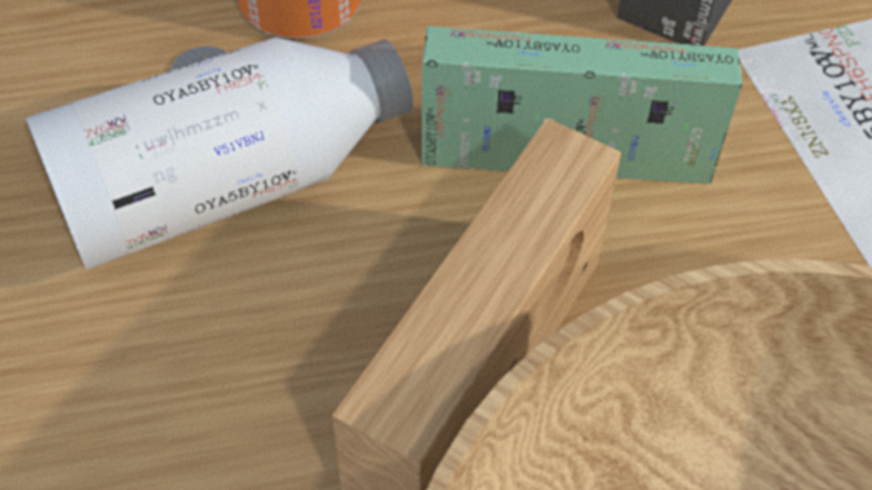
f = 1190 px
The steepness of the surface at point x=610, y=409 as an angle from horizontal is 56°.
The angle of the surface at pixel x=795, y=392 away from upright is 35°.
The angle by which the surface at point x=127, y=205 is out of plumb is 27°.
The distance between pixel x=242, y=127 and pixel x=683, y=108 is 0.158 metres.
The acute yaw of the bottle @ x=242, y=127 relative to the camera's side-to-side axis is 27°.
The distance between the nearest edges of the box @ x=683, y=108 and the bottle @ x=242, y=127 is 0.004 metres.
